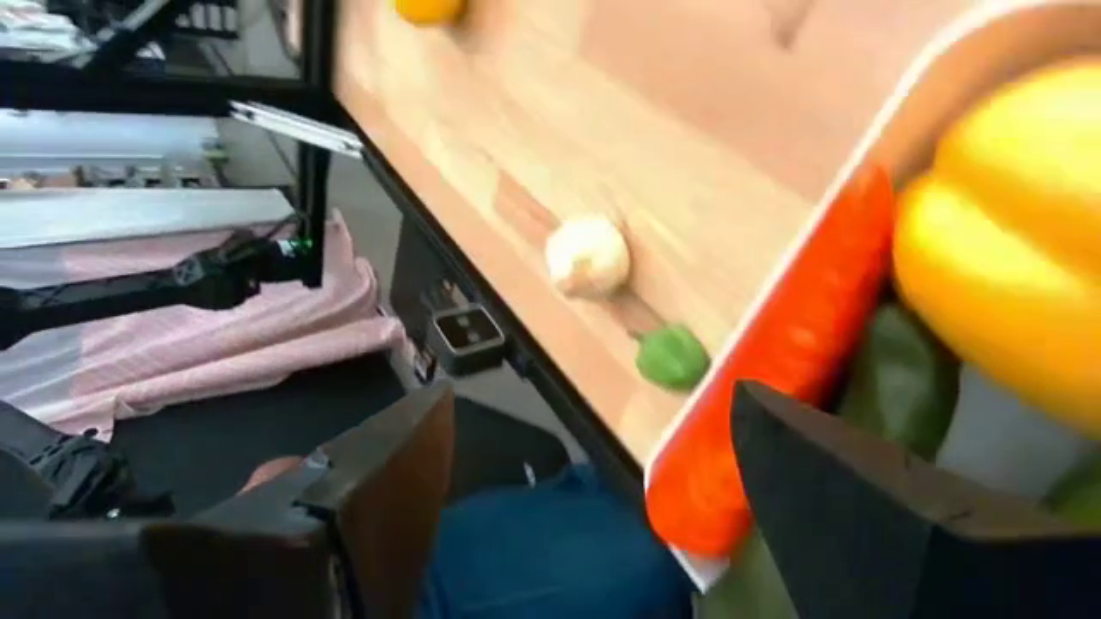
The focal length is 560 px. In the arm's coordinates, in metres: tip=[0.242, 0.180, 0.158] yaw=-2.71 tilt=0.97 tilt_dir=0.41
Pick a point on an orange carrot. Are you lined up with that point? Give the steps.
Orange carrot: pixel (783, 372)
Where the gripper would land if lowered vertically: (828, 324)
Offset right in the image ≈ -0.009 m
Offset up in the image ≈ -0.017 m
Image right, in the arm's axes = (cos(yaw), sin(yaw)) = (cos(-2.71), sin(-2.71)) = (-0.908, -0.418)
Image up, in the arm's axes = (-sin(yaw), cos(yaw)) = (0.418, -0.908)
Move = offset right × image right + offset up × image up = -0.009 × (-0.908, -0.418) + (-0.017) × (0.418, -0.908) = (0.001, 0.019) m
Goal = tip + move = (0.242, 0.180) + (0.001, 0.019) = (0.243, 0.199) m
Length of the move = √(0.001² + 0.019²) = 0.019 m
Lined up (within 0.02 m)? 0.019 < 0.02, so yes
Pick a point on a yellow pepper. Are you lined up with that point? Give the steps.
Yellow pepper: pixel (1008, 224)
Where the gripper would land if lowered vertically: (828, 324)
Offset right in the image ≈ 0.034 m
Offset up in the image ≈ 0.034 m
Image right, in the arm's axes = (cos(yaw), sin(yaw)) = (cos(-2.71), sin(-2.71)) = (-0.908, -0.418)
Image up, in the arm's axes = (-sin(yaw), cos(yaw)) = (0.418, -0.908)
Move = offset right × image right + offset up × image up = 0.034 × (-0.908, -0.418) + 0.034 × (0.418, -0.908) = (-0.017, -0.045) m
Goal = tip + move = (0.242, 0.180) + (-0.017, -0.045) = (0.225, 0.135) m
Length of the move = √((-0.017)² + (-0.045)²) = 0.048 m
Lined up (within 0.02 m)? 0.048 ≥ 0.02, so no
